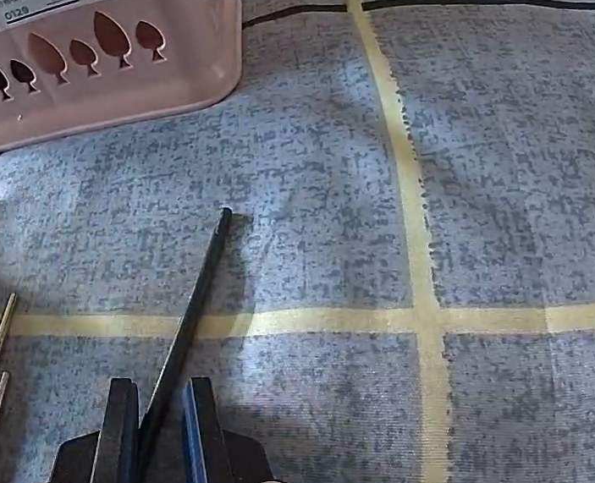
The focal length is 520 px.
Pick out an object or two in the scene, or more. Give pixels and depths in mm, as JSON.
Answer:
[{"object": "pink chopstick basket", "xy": [66, 35], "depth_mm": 170}]

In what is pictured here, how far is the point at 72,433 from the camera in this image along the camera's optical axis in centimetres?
12.2

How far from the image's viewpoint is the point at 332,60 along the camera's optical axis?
0.647 ft

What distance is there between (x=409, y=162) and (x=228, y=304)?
0.233 ft

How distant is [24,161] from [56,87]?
0.110 feet

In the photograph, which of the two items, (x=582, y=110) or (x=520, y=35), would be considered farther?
(x=520, y=35)

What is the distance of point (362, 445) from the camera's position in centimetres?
11.3

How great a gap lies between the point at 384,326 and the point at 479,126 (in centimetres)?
7.9

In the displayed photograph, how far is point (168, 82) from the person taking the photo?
19.1cm

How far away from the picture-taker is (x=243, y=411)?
0.121 meters

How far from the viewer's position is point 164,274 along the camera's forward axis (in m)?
0.149

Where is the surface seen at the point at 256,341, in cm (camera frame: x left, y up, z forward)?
(1.0, -2.6, 13.3)

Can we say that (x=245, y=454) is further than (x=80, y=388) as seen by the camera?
No

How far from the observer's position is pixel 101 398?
128 millimetres

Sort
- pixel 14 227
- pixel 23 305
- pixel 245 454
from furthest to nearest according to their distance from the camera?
pixel 14 227 → pixel 23 305 → pixel 245 454

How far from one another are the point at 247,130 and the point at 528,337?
114mm

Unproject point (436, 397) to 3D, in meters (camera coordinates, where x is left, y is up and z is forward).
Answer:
(-0.034, -0.036, 0.117)

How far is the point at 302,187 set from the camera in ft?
0.527
